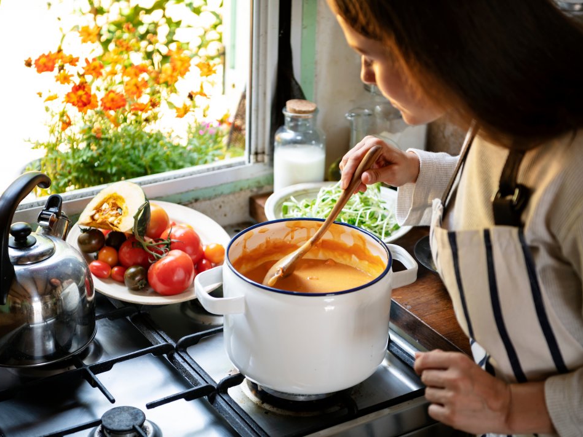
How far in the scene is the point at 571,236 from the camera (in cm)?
64

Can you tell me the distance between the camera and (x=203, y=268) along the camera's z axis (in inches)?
49.4

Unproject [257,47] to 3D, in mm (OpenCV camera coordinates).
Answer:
(-68, -341, 1403)

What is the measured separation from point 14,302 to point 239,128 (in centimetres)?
72

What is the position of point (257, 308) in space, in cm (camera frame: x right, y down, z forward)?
(-4, 11, 85)

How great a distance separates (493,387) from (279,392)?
1.13ft

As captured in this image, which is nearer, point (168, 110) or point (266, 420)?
point (266, 420)

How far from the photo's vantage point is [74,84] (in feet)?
4.49

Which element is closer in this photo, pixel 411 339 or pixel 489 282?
pixel 489 282

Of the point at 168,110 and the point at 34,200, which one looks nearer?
the point at 34,200

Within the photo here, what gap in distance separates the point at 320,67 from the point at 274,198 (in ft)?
0.99

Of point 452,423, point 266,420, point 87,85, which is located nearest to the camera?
point 452,423

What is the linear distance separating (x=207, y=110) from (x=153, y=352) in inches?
26.7

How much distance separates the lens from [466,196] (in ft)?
2.55

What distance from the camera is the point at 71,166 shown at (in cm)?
139

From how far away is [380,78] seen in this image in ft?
2.39

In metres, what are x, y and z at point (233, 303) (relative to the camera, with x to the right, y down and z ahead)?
(-0.07, 0.10, 0.87)

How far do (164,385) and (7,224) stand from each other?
31cm

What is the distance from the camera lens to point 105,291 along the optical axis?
3.80 feet

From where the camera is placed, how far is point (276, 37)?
55.2 inches

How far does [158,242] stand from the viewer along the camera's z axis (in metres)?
1.22

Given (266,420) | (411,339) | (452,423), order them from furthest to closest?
(411,339)
(266,420)
(452,423)

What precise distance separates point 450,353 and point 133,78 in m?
0.96
